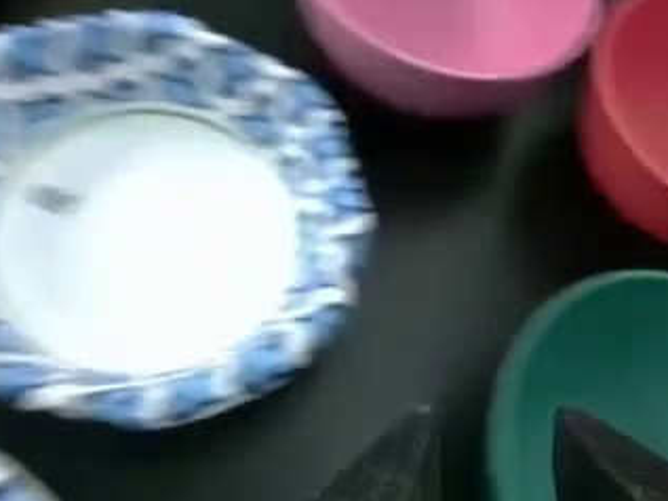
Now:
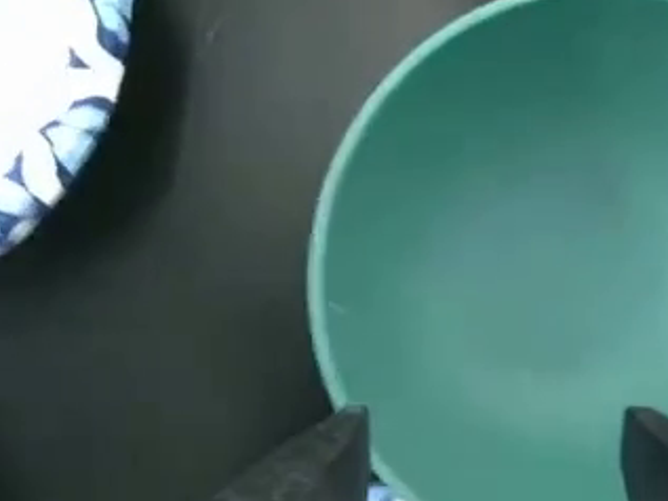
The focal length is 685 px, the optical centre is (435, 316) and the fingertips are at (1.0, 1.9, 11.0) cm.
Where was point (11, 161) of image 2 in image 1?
[266, 339]
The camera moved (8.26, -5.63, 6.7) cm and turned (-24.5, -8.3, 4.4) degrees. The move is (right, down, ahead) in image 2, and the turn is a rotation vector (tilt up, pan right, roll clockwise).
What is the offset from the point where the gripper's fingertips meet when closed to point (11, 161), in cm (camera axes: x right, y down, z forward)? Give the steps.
Match in image 1: (266, 339)
Lens distortion: small
Without the rotation = (266, 339) rotated by (24.5, 8.3, -4.4) degrees = (351, 45)
Parallax in x = 351 - 11 = 340 px
Pixels from centre = 351 - 435 = -84 px
Depth = (focal length × move right - pixels from centre × move ahead) / parallax = (685 × 8.26 - (-84) × 6.7) / 340 = (5658.1 - (-562.8)) / 340 = 6220.9 / 340 = 18.3 cm
Right of the camera ≈ -11.5 cm
Down from the camera ≈ -4.2 cm
Offset = (right, down, depth) - fingertips = (-11.5, -4.2, 18.3) - (1.0, 1.9, 11.0) = (-12.5, -6.1, 7.3) cm
Between the fingers? no
